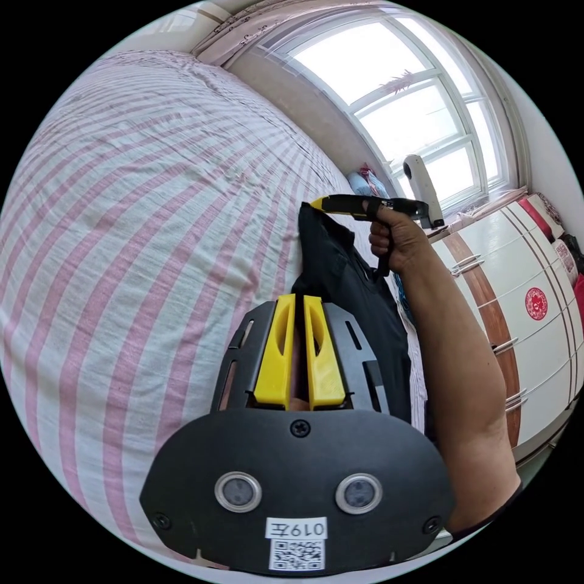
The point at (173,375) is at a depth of 11 centimetres.
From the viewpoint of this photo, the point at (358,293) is 44 centimetres away.
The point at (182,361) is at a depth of 12 centimetres.
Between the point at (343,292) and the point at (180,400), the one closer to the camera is the point at (180,400).
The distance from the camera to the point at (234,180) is 26 centimetres.
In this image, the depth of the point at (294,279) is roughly 27 centimetres.
